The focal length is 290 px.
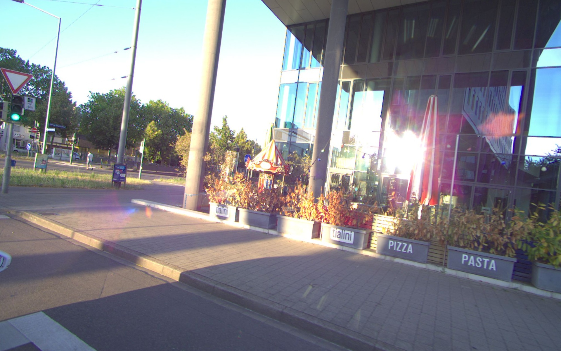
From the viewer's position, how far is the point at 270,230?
7.44 meters

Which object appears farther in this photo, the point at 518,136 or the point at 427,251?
the point at 518,136

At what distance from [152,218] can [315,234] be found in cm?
434

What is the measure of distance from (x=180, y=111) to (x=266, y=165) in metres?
72.0

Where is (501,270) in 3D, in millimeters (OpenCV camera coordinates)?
(3818, 1459, 5019)

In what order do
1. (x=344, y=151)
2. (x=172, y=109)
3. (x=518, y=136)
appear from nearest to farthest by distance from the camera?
1. (x=518, y=136)
2. (x=344, y=151)
3. (x=172, y=109)

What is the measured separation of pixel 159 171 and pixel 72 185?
2658 centimetres

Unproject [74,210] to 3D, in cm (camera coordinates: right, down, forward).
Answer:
(-548, 70, 764)

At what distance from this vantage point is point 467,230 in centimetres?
537

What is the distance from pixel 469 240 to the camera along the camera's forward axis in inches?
216

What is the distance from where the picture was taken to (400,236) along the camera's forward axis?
241 inches

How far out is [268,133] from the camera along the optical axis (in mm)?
13888

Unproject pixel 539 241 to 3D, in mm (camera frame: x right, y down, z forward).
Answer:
(4387, 952, 4901)

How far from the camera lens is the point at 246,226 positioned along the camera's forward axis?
7837 mm

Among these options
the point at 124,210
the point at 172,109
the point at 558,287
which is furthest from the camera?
the point at 172,109

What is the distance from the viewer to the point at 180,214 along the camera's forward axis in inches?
356

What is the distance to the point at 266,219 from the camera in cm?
747

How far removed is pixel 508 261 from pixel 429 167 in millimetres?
4399

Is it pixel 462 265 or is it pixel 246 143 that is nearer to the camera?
pixel 462 265

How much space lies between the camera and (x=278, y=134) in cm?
1770

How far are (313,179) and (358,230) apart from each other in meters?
4.13

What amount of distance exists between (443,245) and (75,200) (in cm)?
1083

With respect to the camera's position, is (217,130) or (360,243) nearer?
(360,243)
